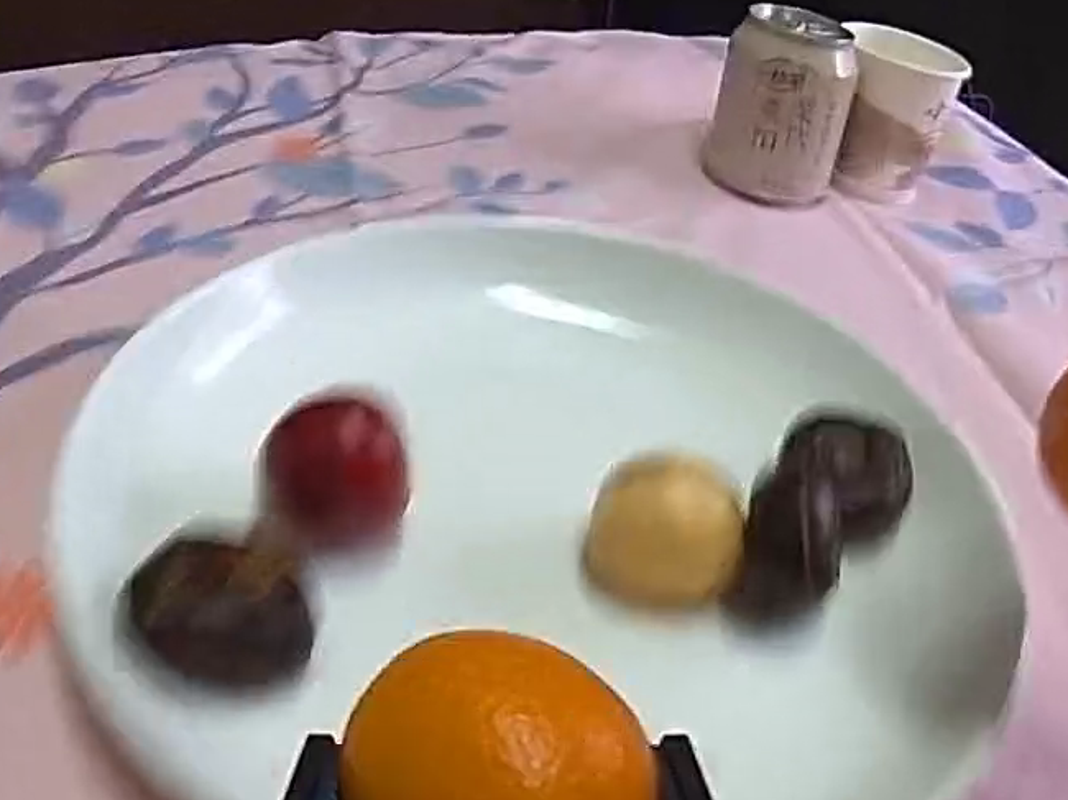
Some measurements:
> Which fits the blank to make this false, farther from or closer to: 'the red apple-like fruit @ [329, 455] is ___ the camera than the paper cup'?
farther from
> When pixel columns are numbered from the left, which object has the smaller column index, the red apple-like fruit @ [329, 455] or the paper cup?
the red apple-like fruit
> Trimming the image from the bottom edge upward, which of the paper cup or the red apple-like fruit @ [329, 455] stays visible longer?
the paper cup
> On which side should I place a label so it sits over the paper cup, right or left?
right
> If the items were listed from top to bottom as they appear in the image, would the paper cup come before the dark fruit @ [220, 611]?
yes
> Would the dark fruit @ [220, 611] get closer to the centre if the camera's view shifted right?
no
